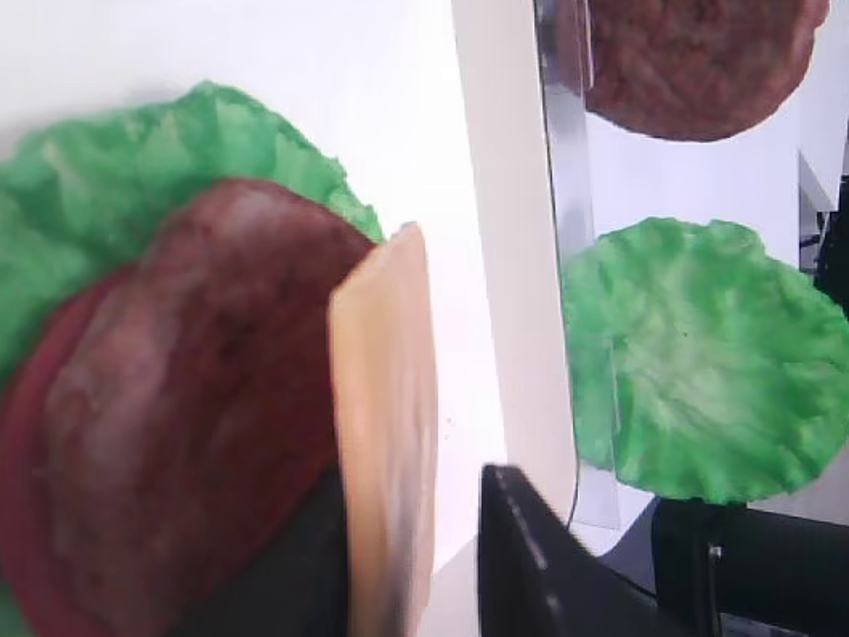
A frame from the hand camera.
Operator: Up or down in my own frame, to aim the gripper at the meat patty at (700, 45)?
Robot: up
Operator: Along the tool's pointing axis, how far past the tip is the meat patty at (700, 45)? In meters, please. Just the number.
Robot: 0.172
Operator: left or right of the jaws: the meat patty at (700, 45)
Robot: right
